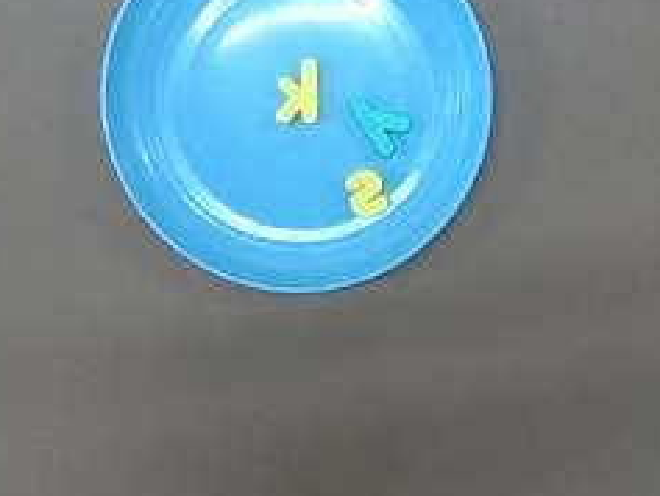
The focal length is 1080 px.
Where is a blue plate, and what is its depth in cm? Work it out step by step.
Pixel: (299, 87)
Endpoints: (104, 96), (491, 96)
Size in pixels = 491 - 104 = 387 px
Actual size: about 19.6 cm
Depth = focal length * actual size / size in pixels = 1080 * 19.6 / 387 = 54.7 cm
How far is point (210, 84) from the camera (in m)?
0.56
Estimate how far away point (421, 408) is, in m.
0.58
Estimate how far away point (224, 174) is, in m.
0.56
